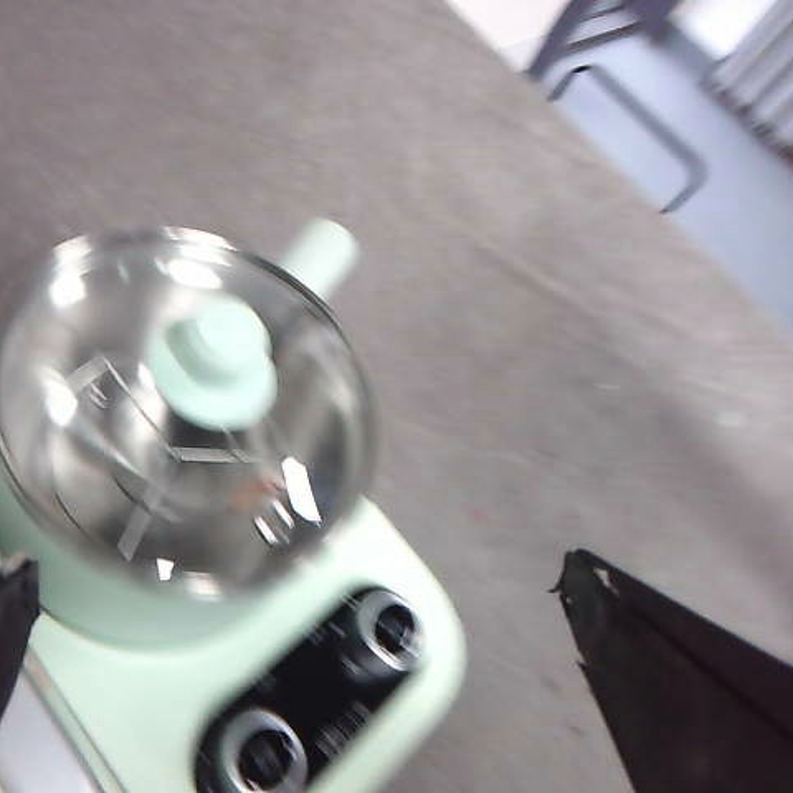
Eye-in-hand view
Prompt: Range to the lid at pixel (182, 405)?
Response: 27.6 centimeters

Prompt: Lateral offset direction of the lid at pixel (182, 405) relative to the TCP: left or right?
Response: Left

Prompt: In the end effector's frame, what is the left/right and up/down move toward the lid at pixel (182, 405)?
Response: 4.5 centimeters to the left; 2.8 centimeters down

